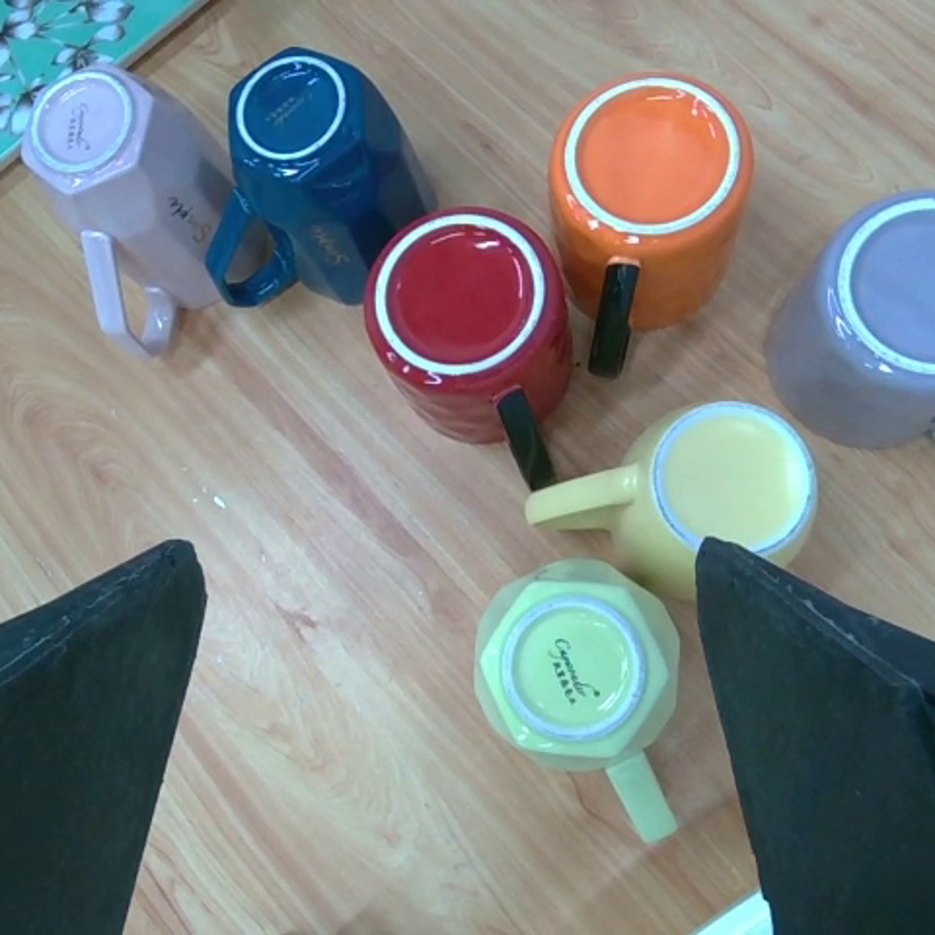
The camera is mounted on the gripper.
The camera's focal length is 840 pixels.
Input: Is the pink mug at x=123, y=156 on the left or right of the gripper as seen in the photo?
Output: left
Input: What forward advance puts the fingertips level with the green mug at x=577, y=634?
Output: about 5.6 cm
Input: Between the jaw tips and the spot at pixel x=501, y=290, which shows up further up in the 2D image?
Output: the spot at pixel x=501, y=290
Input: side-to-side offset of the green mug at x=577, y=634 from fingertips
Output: 4.8 cm right
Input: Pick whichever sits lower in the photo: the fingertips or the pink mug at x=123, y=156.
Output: the fingertips
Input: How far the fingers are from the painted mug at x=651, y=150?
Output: about 25.4 cm
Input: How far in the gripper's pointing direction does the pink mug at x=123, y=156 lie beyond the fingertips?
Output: about 24.0 cm
